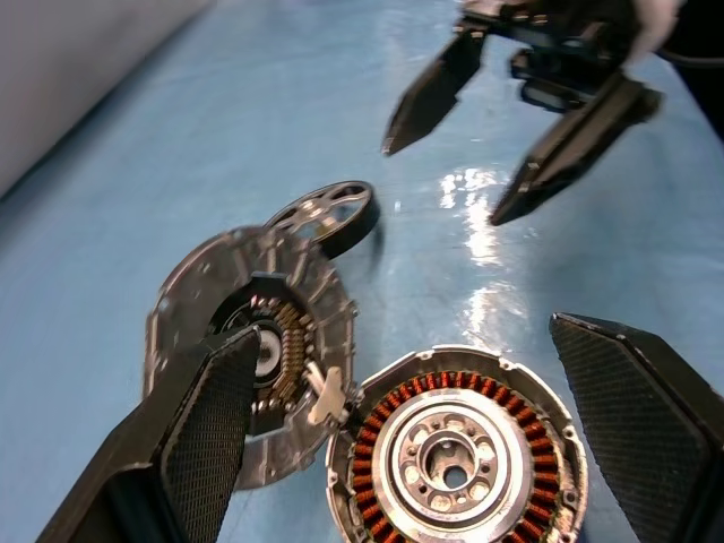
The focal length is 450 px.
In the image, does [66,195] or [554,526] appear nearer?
[554,526]

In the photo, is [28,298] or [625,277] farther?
[28,298]

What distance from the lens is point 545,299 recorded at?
0.227 metres

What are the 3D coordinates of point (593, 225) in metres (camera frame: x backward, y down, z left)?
(-0.244, -0.029, -0.126)

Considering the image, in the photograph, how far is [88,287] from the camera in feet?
1.148

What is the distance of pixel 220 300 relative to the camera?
0.156 metres

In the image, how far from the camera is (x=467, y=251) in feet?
0.848

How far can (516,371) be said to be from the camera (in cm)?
17.6

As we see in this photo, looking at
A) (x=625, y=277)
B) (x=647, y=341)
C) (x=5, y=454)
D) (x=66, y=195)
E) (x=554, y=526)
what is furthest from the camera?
(x=66, y=195)

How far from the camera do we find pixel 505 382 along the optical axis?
0.179 metres

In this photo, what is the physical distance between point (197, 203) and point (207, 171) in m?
0.043

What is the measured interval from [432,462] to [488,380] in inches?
1.52

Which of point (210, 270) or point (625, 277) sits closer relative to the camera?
point (210, 270)

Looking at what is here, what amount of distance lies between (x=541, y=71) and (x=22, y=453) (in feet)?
1.199

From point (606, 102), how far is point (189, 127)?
410 millimetres

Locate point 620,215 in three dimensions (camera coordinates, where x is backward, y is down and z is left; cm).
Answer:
(-24.2, -3.5, -14.1)

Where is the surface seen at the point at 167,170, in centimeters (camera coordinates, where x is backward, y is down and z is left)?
(-42.1, -10.3, 18.7)

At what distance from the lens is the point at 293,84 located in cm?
45.2

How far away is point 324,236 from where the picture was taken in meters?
0.257

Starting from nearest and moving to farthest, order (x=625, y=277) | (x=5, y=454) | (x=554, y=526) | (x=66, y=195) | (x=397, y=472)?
(x=554, y=526) < (x=397, y=472) < (x=625, y=277) < (x=5, y=454) < (x=66, y=195)

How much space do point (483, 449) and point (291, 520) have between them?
0.095 meters

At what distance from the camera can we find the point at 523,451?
0.159 m
